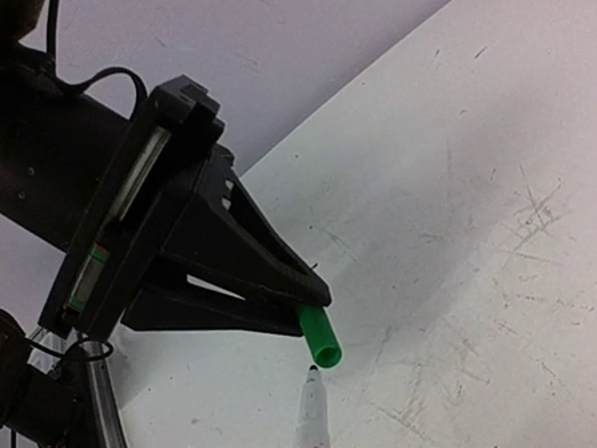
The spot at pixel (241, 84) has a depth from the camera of 53.6 centimetres.
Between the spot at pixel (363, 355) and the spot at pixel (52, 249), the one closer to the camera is the spot at pixel (363, 355).
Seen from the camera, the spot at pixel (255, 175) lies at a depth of 53.6 centimetres.
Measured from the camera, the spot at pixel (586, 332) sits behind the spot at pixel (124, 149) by 7.2 centimetres.
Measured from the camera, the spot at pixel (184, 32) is 48.3 centimetres away.
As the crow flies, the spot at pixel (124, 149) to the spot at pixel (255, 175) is 40.3 centimetres.
